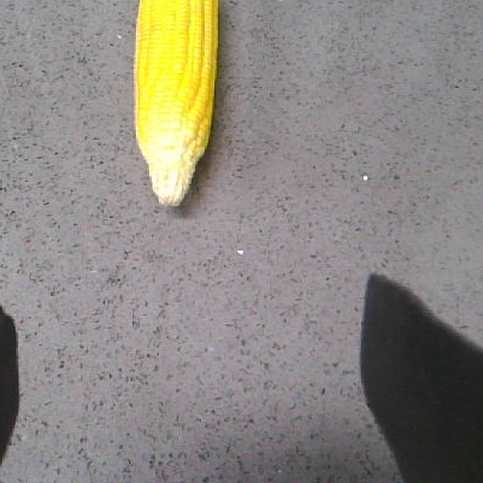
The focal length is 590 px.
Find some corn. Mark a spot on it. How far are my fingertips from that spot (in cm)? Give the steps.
Where the fingertips would meet: at (196, 342), depth ≈ 11.7 cm
Corn: at (177, 69), depth ≈ 33.0 cm
Forward = object depth - fingertip depth = 33.0 - 11.7 = 21.3 cm
Right of the fingertips ≈ -0.5 cm
Down from the fingertips ≈ -9.4 cm
Distance = √(forward² + right² + down²) = √(21.3² + (-0.5)² + (-9.4)²) = 23.3 cm
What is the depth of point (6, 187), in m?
0.339
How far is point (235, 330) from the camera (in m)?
0.288
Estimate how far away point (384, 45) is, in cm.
40.3
